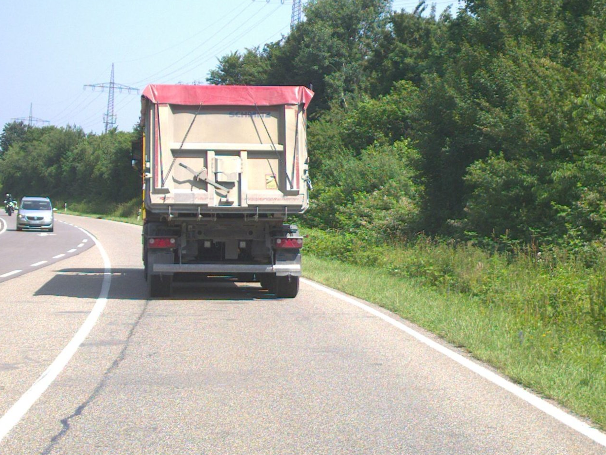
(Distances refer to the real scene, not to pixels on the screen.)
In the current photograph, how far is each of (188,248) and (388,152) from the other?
37532 millimetres

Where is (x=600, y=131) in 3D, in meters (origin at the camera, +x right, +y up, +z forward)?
(6.40, 2.06, 35.43)

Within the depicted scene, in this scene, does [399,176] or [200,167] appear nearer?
[200,167]

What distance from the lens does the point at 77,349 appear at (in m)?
16.7

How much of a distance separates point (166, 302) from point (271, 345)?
6921mm

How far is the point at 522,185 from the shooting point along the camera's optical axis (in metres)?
38.3

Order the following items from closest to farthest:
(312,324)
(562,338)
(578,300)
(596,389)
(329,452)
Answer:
(329,452) < (596,389) < (562,338) < (312,324) < (578,300)

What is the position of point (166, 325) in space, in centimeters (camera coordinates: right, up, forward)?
(-166, -119, 1995)

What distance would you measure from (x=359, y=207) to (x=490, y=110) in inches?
761

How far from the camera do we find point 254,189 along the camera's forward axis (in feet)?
81.7

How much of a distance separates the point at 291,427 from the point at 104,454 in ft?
5.28

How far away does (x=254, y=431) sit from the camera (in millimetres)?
11131

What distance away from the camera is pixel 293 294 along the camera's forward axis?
26.4 meters

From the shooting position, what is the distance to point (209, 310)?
74.3 feet

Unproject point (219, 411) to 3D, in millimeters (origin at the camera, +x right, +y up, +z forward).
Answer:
(-622, -1356, 12214)

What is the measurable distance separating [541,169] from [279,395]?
25.7 m

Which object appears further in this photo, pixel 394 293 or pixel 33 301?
pixel 394 293

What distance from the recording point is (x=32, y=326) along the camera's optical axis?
63.3 ft

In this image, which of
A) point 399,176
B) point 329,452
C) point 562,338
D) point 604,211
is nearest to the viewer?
point 329,452

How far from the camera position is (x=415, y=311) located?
914 inches

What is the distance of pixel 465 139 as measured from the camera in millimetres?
44657

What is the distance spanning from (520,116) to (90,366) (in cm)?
2567

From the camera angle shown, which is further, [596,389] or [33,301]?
[33,301]
